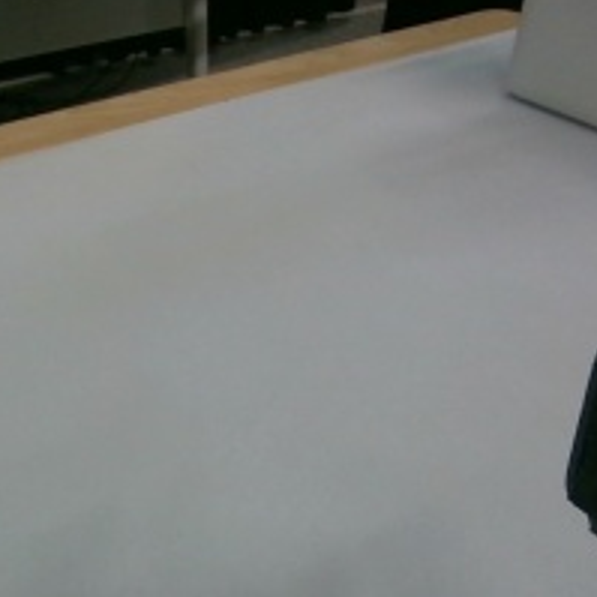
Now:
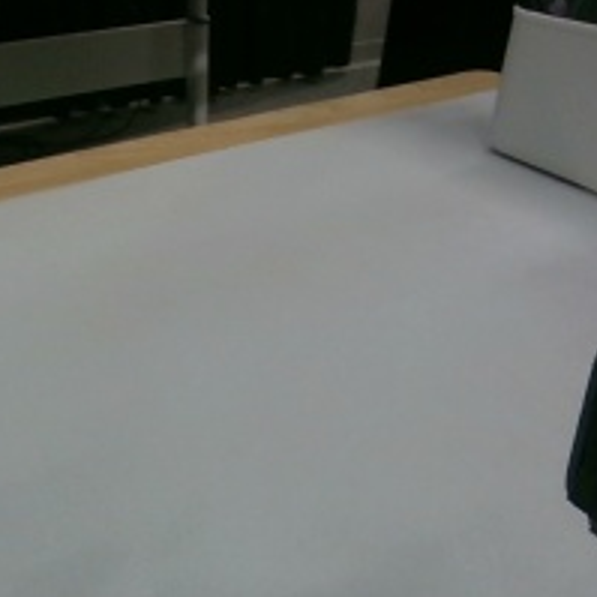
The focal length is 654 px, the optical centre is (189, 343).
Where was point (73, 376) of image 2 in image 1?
[69, 350]
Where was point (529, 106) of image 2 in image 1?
[551, 46]
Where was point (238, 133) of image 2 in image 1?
[239, 84]
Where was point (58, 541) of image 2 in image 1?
[56, 529]
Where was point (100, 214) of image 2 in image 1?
[95, 175]
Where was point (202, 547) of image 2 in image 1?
[209, 533]
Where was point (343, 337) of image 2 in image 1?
[355, 301]
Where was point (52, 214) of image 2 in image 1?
[44, 176]
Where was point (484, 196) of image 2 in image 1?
[502, 145]
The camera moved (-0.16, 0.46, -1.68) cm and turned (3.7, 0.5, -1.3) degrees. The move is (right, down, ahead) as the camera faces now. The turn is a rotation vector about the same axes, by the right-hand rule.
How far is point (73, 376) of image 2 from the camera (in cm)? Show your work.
In image 1: (69, 350)
Lens distortion: small
Without the rotation = (69, 350) rotated by (-3.7, -0.5, 1.3) degrees = (62, 390)
Parallax in y = 390 - 376 = 14 px
Pixels from centre = 390 - 343 = 47 px
Depth = (focal length * move down - pixels from centre * move ahead) / parallax = (654 * 0.46 - 47 * (-1.68)) / 14 = (300.84 - (-78.96)) / 14 = 379.8 / 14 = 27.1 cm
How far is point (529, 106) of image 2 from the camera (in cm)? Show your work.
In image 1: (551, 46)
Lens distortion: small
Without the rotation = (551, 46) rotated by (-3.7, -0.5, 1.3) degrees = (540, 105)
Parallax in x = 540 - 529 = 11 px
Pixels from centre = 540 - 189 = 351 px
Depth = (focal length * move right - pixels from centre * move ahead) / parallax = (654 * (-0.16) - 351 * (-1.68)) / 11 = (-104.64 - (-589.68)) / 11 = 485.04 / 11 = 44.1 cm
